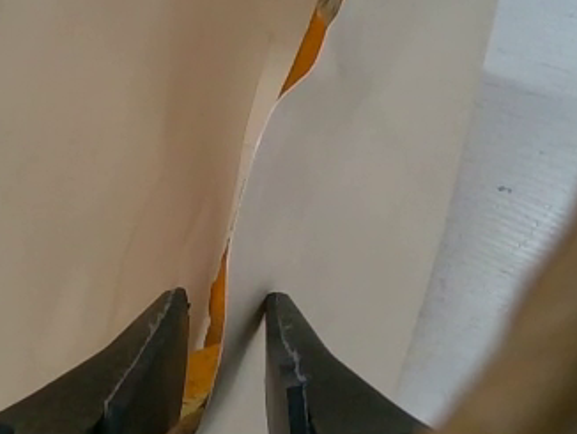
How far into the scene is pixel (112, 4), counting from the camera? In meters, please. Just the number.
0.246

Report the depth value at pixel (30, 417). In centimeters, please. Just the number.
7.9

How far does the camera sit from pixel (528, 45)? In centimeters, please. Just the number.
39.7

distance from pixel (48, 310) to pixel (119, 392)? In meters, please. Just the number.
0.203

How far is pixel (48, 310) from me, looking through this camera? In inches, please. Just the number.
10.9

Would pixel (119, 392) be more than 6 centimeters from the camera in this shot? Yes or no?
yes

